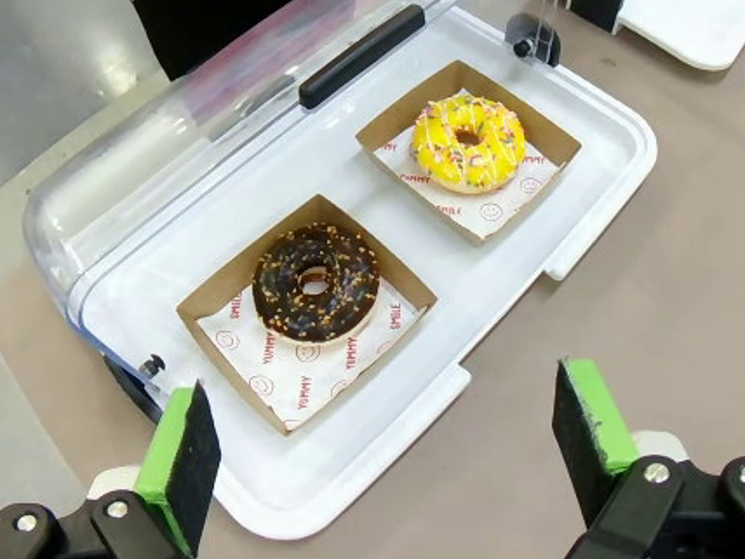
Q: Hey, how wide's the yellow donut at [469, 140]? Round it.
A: 9 cm
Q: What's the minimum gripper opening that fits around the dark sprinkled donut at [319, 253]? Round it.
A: 9 cm
